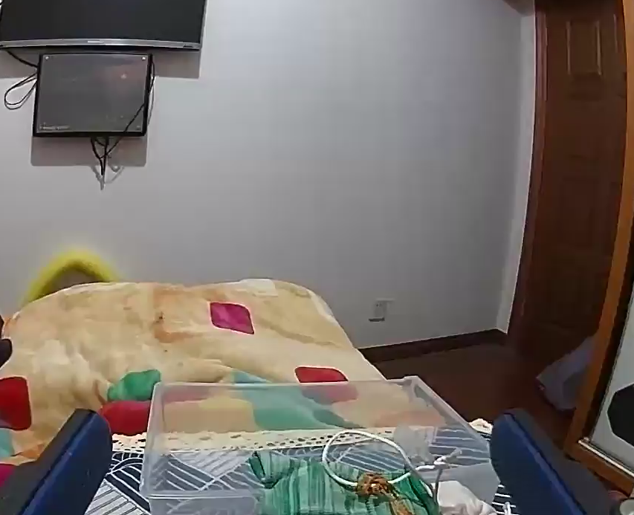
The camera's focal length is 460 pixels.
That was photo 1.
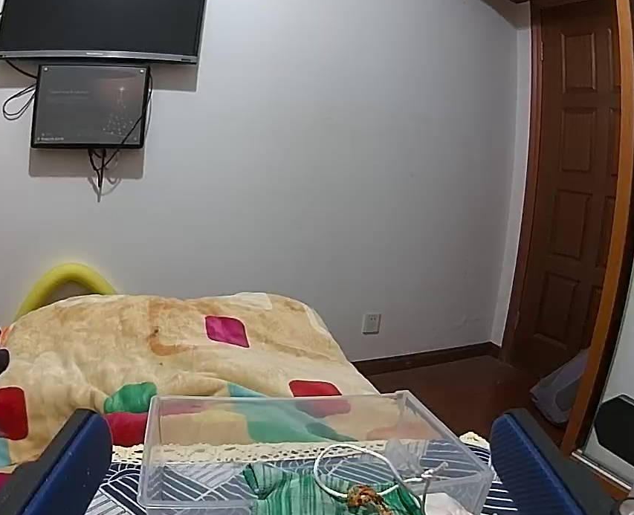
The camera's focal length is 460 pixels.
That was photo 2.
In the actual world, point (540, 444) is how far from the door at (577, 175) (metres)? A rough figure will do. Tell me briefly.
Point (540, 444) and the door at (577, 175) are 2.3 m apart.
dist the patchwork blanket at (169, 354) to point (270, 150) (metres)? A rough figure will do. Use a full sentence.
The Euclidean distance from the patchwork blanket at (169, 354) to point (270, 150) measures 1.1 m.
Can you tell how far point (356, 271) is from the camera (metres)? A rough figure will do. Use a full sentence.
Relative to the camera, point (356, 271) sits at a depth of 2.0 m.
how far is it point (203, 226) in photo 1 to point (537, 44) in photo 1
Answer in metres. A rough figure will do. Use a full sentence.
The 3D distance between point (203, 226) in photo 1 and point (537, 44) in photo 1 comes to 2.0 m.
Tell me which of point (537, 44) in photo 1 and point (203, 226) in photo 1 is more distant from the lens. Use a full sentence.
Of the pair point (537, 44) in photo 1 and point (203, 226) in photo 1, the one farther out is point (537, 44) in photo 1.
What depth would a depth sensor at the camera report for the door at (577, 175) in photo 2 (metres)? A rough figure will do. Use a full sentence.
The z-distance from the camera to the door at (577, 175) in photo 2 is 1.9 m.
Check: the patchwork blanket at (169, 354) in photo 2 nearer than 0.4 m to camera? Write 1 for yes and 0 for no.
0
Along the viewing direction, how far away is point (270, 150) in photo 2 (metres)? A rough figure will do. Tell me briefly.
Point (270, 150) in photo 2 is at a depth of 1.7 m.
